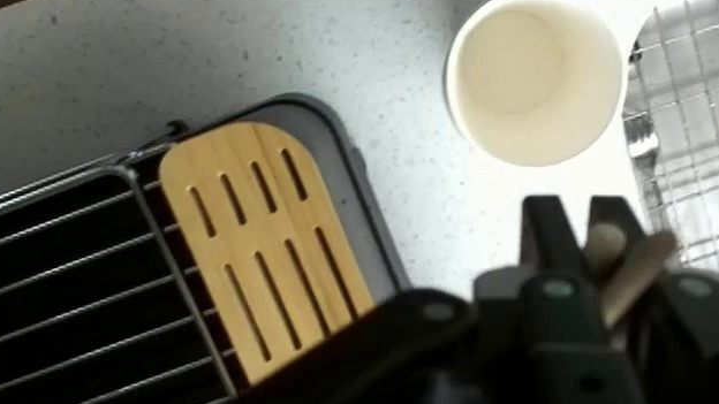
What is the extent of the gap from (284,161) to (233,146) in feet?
0.069

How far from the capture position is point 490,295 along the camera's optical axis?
137mm

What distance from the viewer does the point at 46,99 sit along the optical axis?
54.0 centimetres

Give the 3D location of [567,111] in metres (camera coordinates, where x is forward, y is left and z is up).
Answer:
(0.465, -0.117, 0.051)

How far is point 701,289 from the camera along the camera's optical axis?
0.409 ft

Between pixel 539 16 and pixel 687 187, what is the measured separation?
1.126 feet

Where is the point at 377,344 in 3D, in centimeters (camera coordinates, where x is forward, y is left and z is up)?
(11.3, -0.2, -1.9)

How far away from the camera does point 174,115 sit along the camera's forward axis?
0.537m

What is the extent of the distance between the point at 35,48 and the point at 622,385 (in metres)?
0.506

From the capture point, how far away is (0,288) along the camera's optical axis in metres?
0.465

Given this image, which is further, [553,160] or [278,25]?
[278,25]

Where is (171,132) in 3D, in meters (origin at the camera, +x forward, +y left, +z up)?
(0.519, 0.113, 0.042)

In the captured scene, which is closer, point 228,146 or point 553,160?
point 228,146

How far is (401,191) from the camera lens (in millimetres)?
540

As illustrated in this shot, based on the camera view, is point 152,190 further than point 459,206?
No

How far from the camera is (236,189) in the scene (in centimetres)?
34.8

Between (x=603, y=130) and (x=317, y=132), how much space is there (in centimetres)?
13.9

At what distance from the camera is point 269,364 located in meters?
0.364

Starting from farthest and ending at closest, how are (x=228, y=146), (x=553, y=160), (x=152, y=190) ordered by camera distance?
(x=553, y=160) → (x=152, y=190) → (x=228, y=146)

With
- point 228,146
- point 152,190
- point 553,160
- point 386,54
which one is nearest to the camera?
point 228,146

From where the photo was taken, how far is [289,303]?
0.356 meters

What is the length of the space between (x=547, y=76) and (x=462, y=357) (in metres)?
0.409

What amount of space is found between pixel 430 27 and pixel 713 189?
38.5 cm
